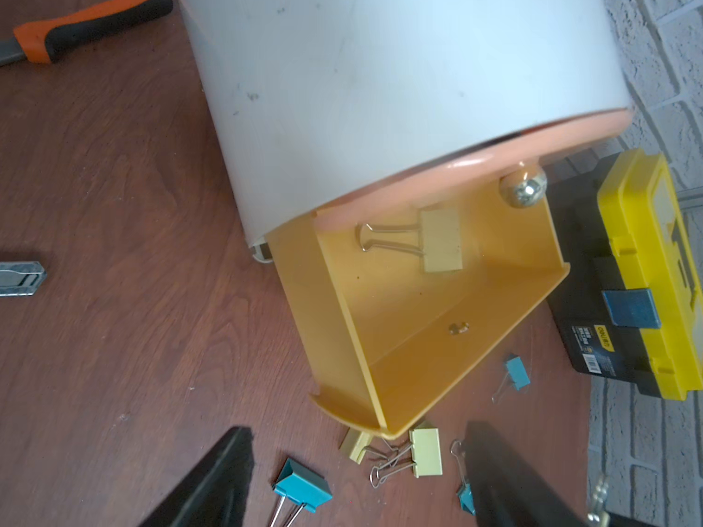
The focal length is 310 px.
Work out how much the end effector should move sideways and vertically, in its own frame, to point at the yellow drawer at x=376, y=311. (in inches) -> Right: 0.4 in / down: 2.1 in
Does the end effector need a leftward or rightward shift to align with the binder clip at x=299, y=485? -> Left
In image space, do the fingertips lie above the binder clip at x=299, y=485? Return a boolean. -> True
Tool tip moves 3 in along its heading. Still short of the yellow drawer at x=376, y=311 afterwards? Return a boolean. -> True
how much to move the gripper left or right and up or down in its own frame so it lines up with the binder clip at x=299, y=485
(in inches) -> Left: 2.2 in / down: 8.3 in
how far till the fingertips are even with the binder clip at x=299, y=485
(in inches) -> 3.9 in
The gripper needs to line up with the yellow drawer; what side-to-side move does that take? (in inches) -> Right: 0.4 in
